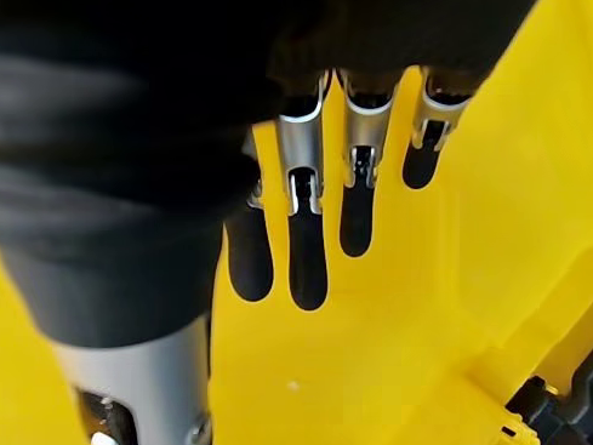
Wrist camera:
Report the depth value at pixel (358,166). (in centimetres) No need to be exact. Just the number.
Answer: 15
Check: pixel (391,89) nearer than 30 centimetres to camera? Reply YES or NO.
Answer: YES.
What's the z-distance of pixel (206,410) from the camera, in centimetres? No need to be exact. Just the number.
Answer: 7
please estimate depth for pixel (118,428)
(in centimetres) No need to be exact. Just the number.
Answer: 6
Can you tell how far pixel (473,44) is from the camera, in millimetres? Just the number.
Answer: 70
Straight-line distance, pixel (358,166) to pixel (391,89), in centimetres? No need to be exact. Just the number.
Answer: 4
